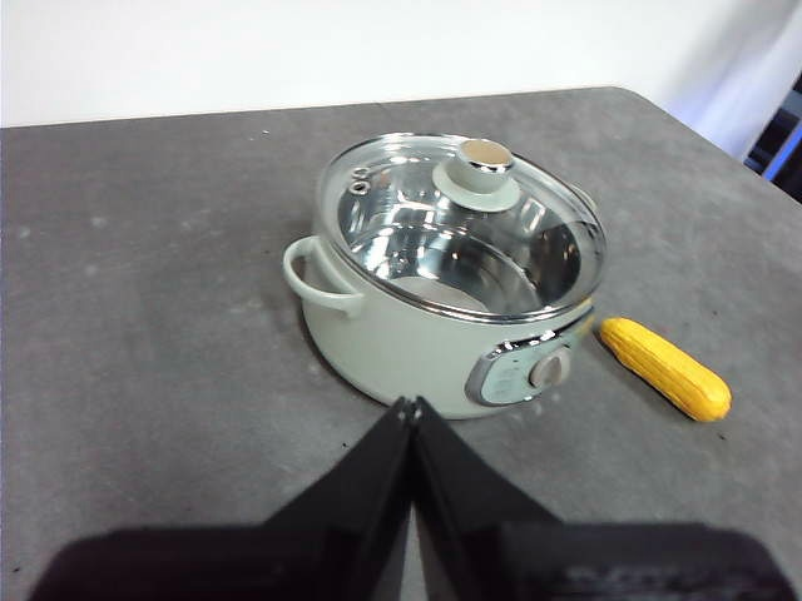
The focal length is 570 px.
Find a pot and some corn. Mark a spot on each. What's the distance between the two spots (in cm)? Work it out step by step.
Pot: pixel (414, 339), depth ≈ 39.7 cm
Corn: pixel (664, 366), depth ≈ 52.9 cm
Offset across the image ≈ 23.5 cm
Depth offset = 52.9 - 39.7 = 13.2 cm
Distance = √(offset across the image² + depth offset²) = √(23.5² + 13.2²) = 27.0 cm
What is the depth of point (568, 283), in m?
0.478
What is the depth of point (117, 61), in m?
0.672
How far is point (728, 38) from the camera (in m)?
1.212
